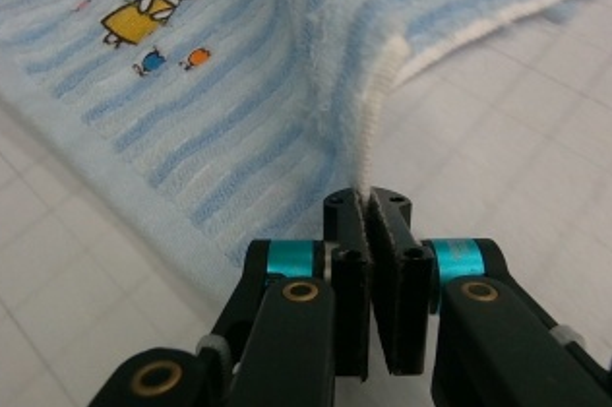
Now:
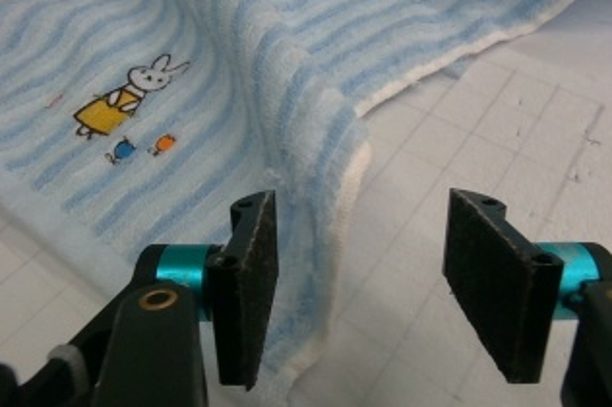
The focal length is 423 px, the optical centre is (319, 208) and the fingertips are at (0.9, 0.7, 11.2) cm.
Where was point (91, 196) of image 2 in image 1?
[115, 109]
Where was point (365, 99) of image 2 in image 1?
[445, 38]
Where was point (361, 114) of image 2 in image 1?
[437, 56]
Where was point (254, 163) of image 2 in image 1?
[297, 86]
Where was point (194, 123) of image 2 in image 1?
[233, 37]
